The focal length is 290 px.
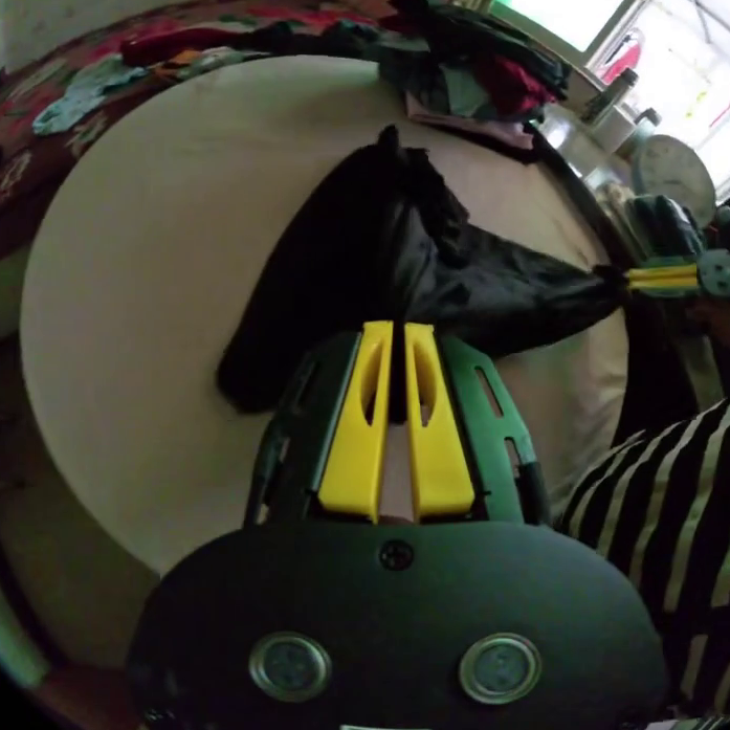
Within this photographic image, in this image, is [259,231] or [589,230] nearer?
[259,231]

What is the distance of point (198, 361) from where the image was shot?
0.856 feet

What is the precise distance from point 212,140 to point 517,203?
0.521 meters

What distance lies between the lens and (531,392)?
33.1 centimetres

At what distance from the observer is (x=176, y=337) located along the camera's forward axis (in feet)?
0.854

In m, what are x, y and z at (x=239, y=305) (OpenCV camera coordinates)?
(-0.128, -0.057, 0.282)

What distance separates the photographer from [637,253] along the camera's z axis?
16.22 inches

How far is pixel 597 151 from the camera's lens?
0.560 m

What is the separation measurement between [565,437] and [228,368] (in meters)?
0.400

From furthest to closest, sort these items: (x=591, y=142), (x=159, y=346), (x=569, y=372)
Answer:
1. (x=591, y=142)
2. (x=569, y=372)
3. (x=159, y=346)

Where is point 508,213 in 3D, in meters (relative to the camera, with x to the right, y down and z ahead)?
(0.237, -0.251, 0.410)

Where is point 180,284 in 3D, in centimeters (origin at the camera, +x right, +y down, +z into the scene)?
(-19.7, -7.8, 27.3)

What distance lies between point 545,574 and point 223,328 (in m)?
0.298

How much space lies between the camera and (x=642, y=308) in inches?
16.76

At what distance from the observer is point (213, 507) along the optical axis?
0.772ft

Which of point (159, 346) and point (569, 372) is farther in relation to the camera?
point (569, 372)

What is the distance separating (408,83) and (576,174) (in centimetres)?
40.7

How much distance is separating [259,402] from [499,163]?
582 millimetres

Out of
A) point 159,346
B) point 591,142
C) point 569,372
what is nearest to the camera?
point 159,346

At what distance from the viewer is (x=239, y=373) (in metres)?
0.264

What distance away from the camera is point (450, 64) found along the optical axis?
0.292m

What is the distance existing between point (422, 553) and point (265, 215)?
0.363 metres
